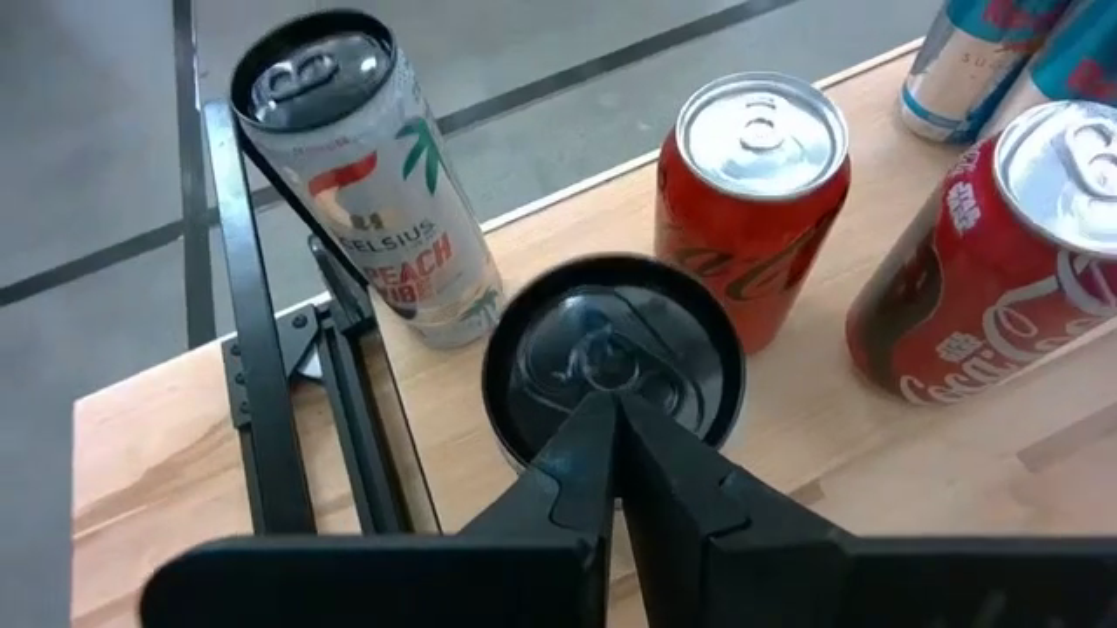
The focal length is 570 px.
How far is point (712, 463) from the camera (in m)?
0.075
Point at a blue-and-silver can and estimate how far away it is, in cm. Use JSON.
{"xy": [1072, 68], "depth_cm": 23.3}
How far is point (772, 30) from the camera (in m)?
1.648
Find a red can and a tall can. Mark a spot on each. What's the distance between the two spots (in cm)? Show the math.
Red can: at (754, 159), depth ≈ 17.7 cm
Tall can: at (332, 107), depth ≈ 16.5 cm
Offset in the image plane ≈ 12.9 cm
Depth offset = 17.7 − 16.5 = 1.2 cm
Distance = √(offset in the image plane² + depth offset²) = √(12.9² + 1.2²) = 13.0 cm
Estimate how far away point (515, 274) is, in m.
0.312
